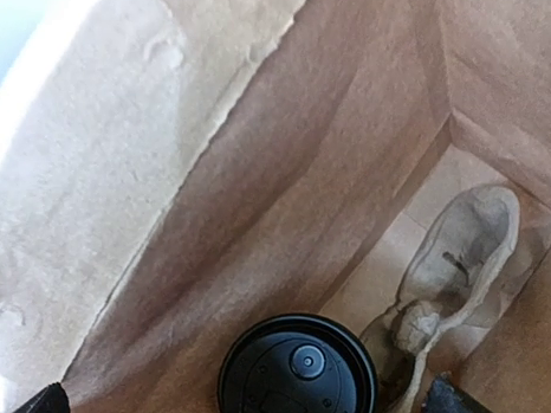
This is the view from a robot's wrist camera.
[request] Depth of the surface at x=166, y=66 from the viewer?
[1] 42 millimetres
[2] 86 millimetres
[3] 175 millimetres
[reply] 2
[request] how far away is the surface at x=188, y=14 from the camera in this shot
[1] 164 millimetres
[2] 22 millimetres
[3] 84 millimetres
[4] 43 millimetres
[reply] 3
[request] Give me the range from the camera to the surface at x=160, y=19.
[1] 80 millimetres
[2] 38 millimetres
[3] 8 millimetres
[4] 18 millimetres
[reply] 1
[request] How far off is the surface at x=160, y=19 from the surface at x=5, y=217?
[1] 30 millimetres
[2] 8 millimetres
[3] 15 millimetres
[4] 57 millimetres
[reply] 4
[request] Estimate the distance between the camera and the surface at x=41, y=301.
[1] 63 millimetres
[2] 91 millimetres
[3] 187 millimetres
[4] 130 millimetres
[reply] 2
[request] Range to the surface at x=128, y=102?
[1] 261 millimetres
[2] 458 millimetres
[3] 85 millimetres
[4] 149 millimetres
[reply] 3
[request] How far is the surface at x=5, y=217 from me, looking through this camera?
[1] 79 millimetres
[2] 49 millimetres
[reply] 1
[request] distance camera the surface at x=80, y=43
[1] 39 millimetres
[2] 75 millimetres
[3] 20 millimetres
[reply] 2
